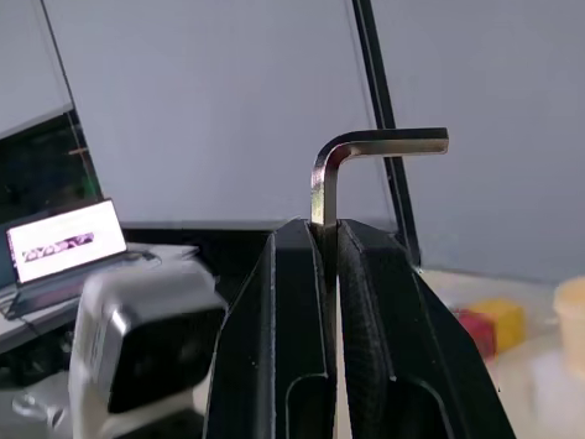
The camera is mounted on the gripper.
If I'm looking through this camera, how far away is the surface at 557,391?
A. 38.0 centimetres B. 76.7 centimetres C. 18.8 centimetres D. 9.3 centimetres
A.
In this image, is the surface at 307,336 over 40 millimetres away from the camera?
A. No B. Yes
B.
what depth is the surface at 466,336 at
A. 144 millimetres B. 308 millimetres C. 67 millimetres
C.
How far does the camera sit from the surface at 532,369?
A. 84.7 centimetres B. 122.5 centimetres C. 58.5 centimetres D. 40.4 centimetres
D.
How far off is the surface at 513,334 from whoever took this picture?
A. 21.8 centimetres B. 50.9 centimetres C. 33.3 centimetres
B.
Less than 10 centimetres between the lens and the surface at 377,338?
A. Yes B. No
A.
